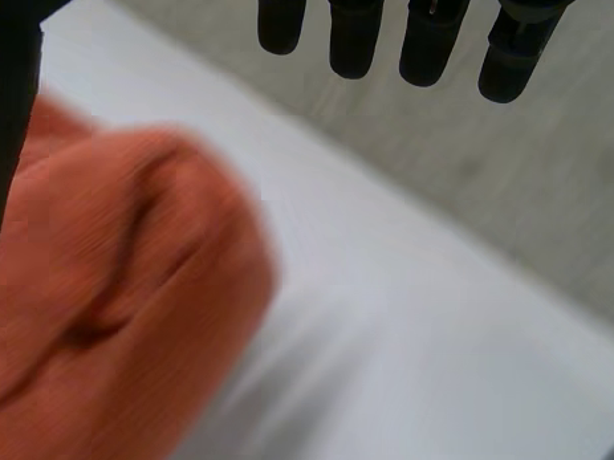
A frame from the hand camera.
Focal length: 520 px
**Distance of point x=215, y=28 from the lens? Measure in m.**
About 0.752 metres from the camera.

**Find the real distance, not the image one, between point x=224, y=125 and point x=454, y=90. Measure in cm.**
Close to 27.5 centimetres.

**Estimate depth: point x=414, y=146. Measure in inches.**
27.0 inches.

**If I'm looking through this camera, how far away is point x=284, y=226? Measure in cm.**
Roughly 50.0 centimetres.

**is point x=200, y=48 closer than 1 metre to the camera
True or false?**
True

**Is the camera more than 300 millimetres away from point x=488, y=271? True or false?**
True

